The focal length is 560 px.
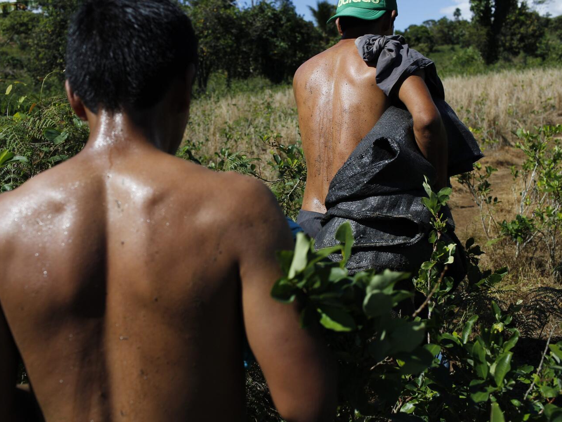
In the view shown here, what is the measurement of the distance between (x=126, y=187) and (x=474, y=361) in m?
1.02

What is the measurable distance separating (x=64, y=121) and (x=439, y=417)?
2.01 meters

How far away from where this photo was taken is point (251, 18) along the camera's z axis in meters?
20.1

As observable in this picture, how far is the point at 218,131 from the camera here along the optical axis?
852 centimetres

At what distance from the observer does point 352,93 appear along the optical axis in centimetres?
247

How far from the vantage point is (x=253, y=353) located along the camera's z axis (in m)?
1.10

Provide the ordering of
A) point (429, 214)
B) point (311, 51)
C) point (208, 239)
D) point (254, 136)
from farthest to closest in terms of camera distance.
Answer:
point (311, 51) → point (254, 136) → point (429, 214) → point (208, 239)

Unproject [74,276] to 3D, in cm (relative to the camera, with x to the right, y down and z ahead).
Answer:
(-38, 12, 103)

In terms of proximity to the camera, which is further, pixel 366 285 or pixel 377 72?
pixel 377 72

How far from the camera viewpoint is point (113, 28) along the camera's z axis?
109cm

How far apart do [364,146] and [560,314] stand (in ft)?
4.67

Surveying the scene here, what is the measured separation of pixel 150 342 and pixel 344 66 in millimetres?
1798

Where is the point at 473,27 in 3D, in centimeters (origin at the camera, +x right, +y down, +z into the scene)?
(876, -830, 2548)

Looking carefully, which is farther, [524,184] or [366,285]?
[524,184]

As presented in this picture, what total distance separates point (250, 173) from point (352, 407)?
1931mm

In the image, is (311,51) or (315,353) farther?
(311,51)

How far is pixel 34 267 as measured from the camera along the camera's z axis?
1.04 meters

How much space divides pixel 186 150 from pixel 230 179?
6.86 feet

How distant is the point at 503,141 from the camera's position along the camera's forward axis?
344 inches

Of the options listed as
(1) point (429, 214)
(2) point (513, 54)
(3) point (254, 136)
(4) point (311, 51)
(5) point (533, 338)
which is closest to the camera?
(1) point (429, 214)

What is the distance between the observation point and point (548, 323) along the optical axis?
10.7 ft

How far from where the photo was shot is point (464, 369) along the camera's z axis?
1748mm

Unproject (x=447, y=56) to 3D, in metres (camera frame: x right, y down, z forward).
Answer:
(10.65, -9.92, 35.97)
